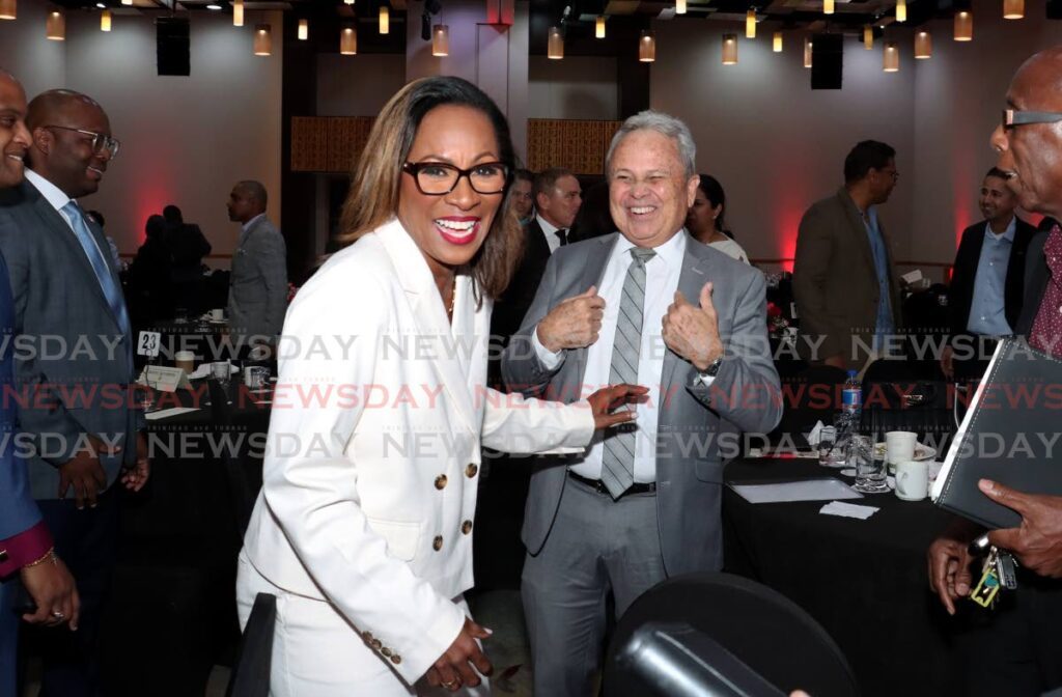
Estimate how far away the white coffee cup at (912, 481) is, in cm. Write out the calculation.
Endpoints: (912, 460), (912, 501)
True size: about 12.0 cm
Size in the image = 501 - 460 = 41 px
Focal length: about 960 px
Depth = focal length * true size / size in the image = 960 * 12.0 / 41 = 281.0 cm
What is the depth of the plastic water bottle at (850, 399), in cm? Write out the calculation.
Endpoints: (852, 370), (851, 420)
True size: about 17.6 cm
Size in the image = sqrt((852 - 851)^2 + (420 - 370)^2) = 50 px
Depth = focal length * true size / size in the image = 960 * 17.6 / 50 = 337.9 cm
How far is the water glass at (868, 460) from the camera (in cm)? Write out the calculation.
Endpoints: (868, 435), (870, 494)
True size: about 18.7 cm
Size in the image = sqrt((870 - 868)^2 + (494 - 435)^2) = 59 px
Depth = focal length * true size / size in the image = 960 * 18.7 / 59 = 304.3 cm
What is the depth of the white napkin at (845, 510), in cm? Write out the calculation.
Endpoints: (822, 506), (875, 514)
True size: about 15.1 cm
Size in the image = sqrt((875 - 822)^2 + (514 - 506)^2) = 54 px
Depth = focal length * true size / size in the image = 960 * 15.1 / 54 = 268.4 cm
